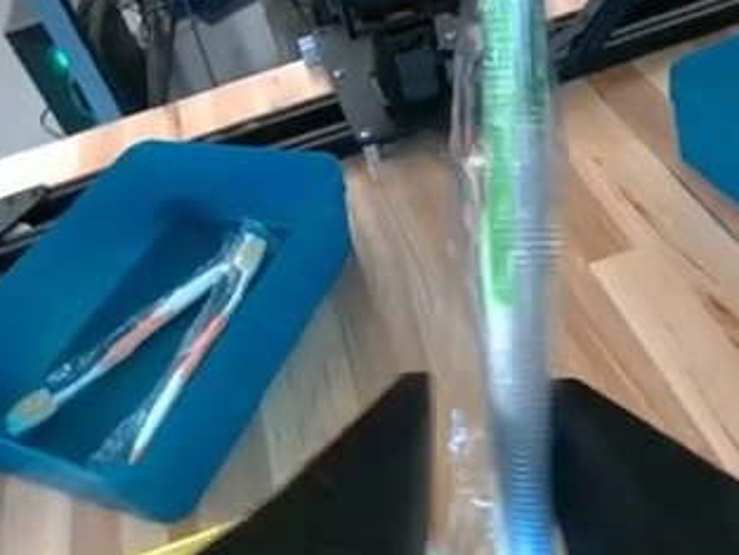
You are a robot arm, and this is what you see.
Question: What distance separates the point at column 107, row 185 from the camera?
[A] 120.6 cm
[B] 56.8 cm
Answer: [B]

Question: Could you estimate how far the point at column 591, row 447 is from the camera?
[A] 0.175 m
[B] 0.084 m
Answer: [B]

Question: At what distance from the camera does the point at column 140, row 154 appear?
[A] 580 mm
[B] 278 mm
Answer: [A]

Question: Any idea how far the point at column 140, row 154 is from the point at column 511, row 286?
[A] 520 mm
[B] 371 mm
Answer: [A]

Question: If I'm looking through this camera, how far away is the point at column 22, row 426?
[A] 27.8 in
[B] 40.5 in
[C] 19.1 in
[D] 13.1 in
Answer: [C]

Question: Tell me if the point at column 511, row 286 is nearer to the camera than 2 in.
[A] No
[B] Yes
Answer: [A]

